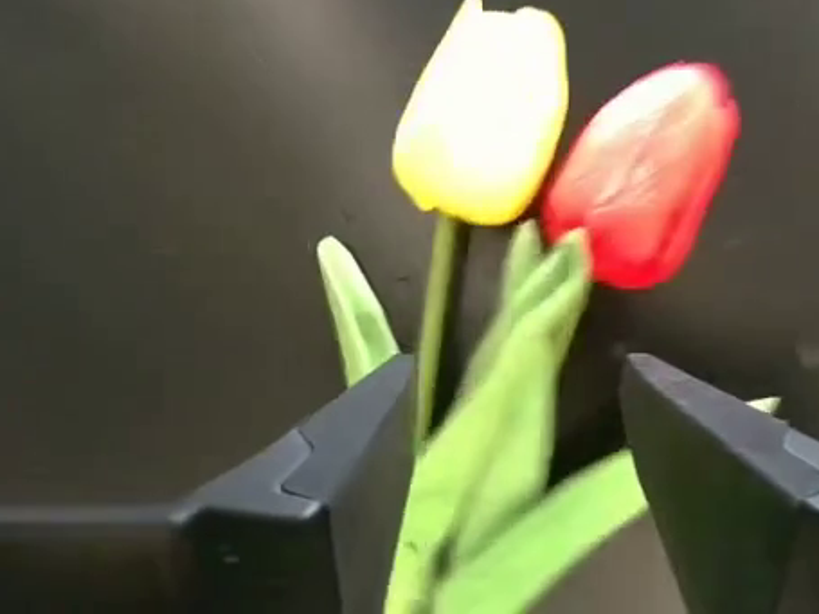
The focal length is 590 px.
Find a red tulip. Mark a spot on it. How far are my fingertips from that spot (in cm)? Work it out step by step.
Where the fingertips would meet: pixel (535, 384), depth ≈ 10.9 cm
Red tulip: pixel (645, 168), depth ≈ 10.8 cm
Ahead = object depth - fingertip depth = 10.8 - 10.9 = -0.1 cm
Right of the fingertips ≈ 2.0 cm
Down from the fingertips ≈ -4.0 cm
Total distance = √(ahead² + right² + down²) = √((-0.1)² + 2.0² + (-4.0)²) = 4.5 cm
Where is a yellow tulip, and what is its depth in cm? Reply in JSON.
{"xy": [483, 114], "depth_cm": 11.5}
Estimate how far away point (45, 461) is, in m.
0.159
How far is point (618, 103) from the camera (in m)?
0.114
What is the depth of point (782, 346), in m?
0.134
